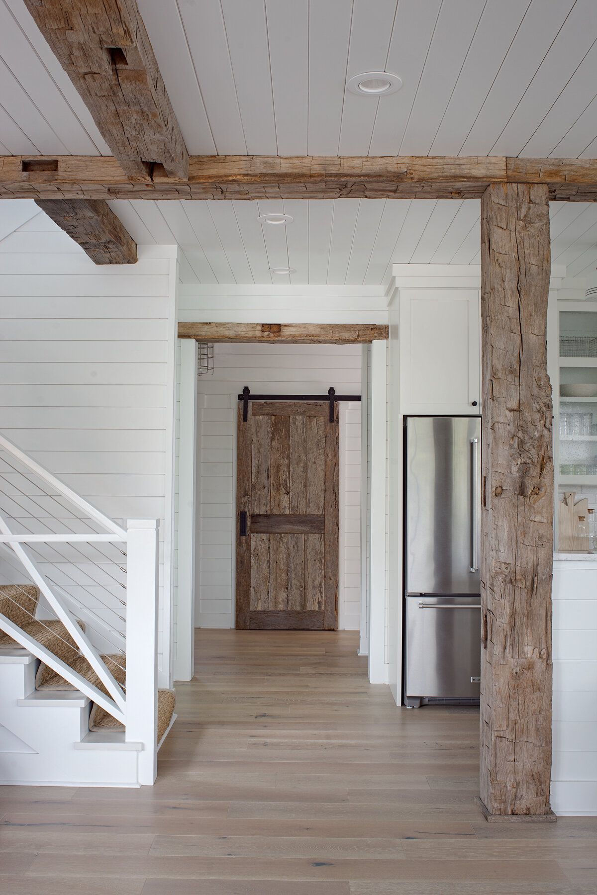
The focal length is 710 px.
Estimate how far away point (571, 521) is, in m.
3.977
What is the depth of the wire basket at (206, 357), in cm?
634.8
